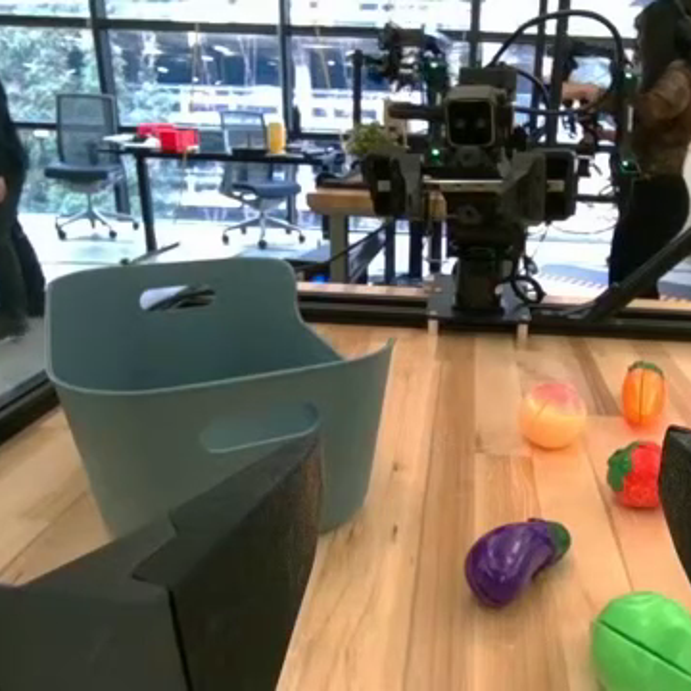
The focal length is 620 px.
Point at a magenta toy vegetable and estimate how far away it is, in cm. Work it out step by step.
Pixel: (521, 548)
Endpoints: (492, 530), (533, 576)
Size in the image = √((533 − 492)² + (576 − 530)²) = 62 px
Physical size ≈ 3.2 cm
Distance = focal length × physical size ÷ size in the image = 620 × 3.2 ÷ 62 = 32.0 cm
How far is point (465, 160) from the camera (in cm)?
58.0
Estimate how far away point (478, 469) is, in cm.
46.4
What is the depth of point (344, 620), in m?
0.32
